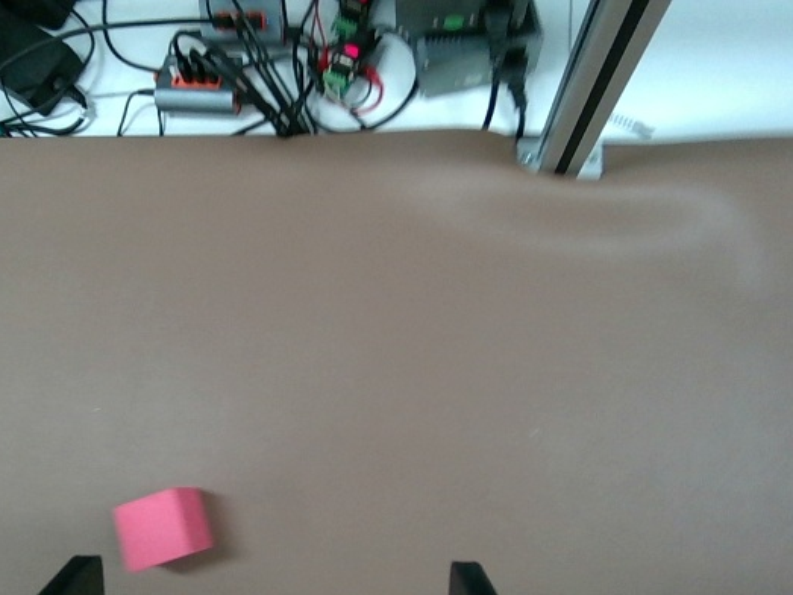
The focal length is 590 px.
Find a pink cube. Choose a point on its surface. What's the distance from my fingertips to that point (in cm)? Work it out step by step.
Where the fingertips would meet: pixel (277, 593), depth ≈ 16.4 cm
Pink cube: pixel (162, 527), depth ≈ 51.2 cm
Forward = object depth − fingertip depth = 51.2 − 16.4 = 34.8 cm
Right of the fingertips ≈ -12.1 cm
Down from the fingertips ≈ 7.4 cm
Total distance = √(forward² + right² + down²) = √(34.8² + (-12.1)² + 7.4²) = 37.6 cm
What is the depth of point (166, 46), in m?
0.69
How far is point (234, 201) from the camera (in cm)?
62.8
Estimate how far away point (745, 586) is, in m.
0.48
